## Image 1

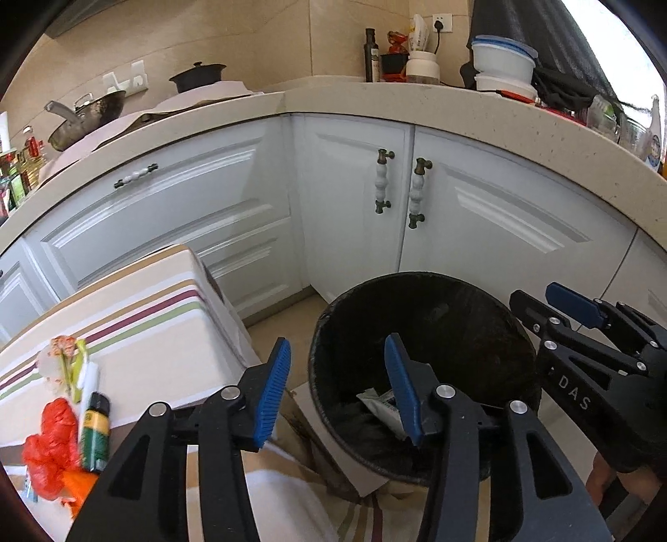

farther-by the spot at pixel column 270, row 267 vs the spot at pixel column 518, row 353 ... 568 mm.
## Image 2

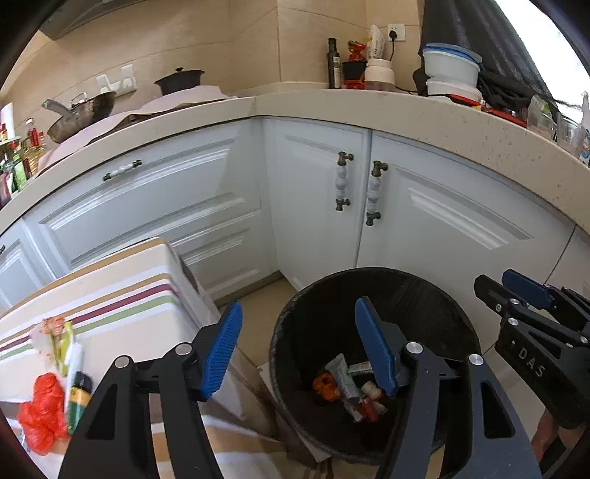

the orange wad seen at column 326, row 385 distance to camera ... 340 mm.
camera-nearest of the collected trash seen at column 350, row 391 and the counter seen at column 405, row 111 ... The counter.
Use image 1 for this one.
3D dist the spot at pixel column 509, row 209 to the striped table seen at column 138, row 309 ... 458 mm.
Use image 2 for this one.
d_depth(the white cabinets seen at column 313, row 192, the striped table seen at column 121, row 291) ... 317 mm.
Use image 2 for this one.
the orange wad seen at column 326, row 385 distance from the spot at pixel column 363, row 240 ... 292 mm.
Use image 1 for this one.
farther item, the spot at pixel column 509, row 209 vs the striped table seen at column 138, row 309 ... The spot at pixel column 509, row 209.
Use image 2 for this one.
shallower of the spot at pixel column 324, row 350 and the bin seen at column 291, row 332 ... The bin seen at column 291, row 332.
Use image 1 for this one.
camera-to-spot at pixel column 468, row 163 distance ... 284 mm.
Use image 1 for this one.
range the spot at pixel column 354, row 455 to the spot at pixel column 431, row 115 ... 386 mm.
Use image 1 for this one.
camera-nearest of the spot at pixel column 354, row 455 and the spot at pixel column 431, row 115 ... The spot at pixel column 354, row 455.
